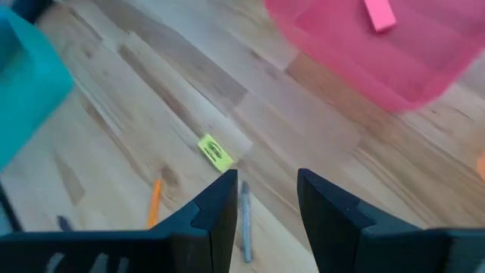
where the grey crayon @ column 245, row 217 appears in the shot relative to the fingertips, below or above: below
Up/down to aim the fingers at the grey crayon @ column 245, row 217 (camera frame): down
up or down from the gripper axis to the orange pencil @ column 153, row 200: down
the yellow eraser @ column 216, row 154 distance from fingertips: 20.1 cm
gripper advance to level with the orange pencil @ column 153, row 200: 18.0 cm
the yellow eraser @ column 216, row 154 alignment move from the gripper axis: left 4.8 cm; down 7.1 cm
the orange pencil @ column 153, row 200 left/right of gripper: left
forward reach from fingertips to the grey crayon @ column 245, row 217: 13.5 cm
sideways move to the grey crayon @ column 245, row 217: left 1.1 cm
